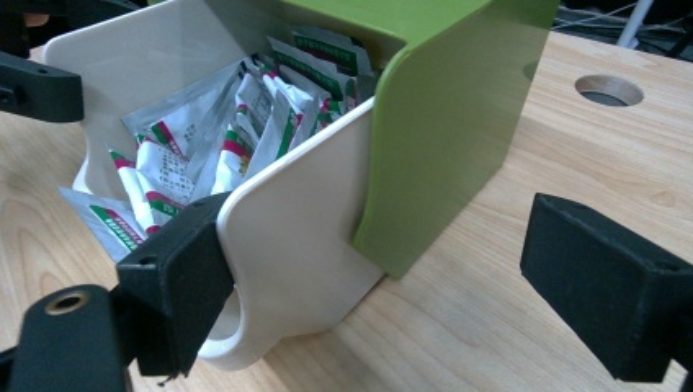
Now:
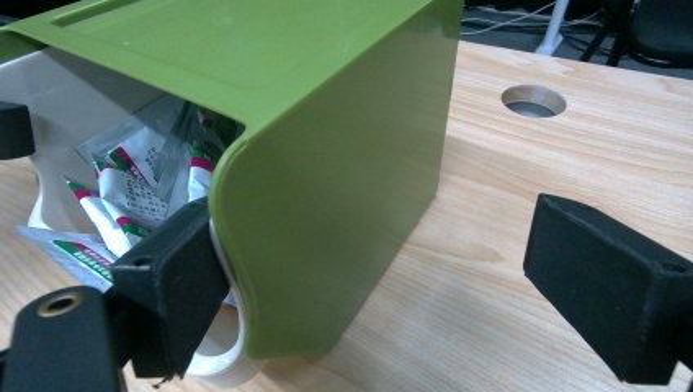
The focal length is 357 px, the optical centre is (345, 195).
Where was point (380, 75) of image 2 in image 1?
[497, 26]
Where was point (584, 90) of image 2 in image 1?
[665, 85]
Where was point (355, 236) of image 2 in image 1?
[443, 173]
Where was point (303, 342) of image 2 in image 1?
[387, 256]
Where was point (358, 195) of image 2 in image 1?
[455, 134]
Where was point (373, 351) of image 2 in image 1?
[436, 286]
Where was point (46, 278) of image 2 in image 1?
hidden
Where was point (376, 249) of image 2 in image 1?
[452, 195]
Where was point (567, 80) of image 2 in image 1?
[648, 74]
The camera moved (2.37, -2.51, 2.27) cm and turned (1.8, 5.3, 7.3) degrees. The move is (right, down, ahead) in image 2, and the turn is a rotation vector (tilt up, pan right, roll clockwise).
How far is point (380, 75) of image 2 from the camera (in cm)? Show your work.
In image 1: (497, 26)
Lens distortion: small
Without the rotation = (497, 26) rotated by (-1.8, -5.3, -7.3) degrees = (437, 29)
Disparity in x = 437 - 380 = 57 px
Pixels from centre = 437 - 345 = 92 px
Depth = (focal length × move right - pixels from centre × move ahead) / disparity = (357 × 2.37 - 92 × 2.27) / 57 = (846.09 - 208.84) / 57 = 637.25 / 57 = 11.2 cm
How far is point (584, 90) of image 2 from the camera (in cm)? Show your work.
In image 1: (665, 85)
Lens distortion: small
Without the rotation = (665, 85) rotated by (-1.8, -5.3, -7.3) degrees = (593, 70)
Disparity in y = 70 - 90 = -20 px
Pixels from centre = 70 - 195 = -125 px
Depth = (focal length × move down - pixels from centre × move ahead) / disparity = (357 × (-2.51) - (-125) × 2.27) / (-20) = (-896.07 - (-283.75)) / (-20) = -612.32 / (-20) = 30.6 cm
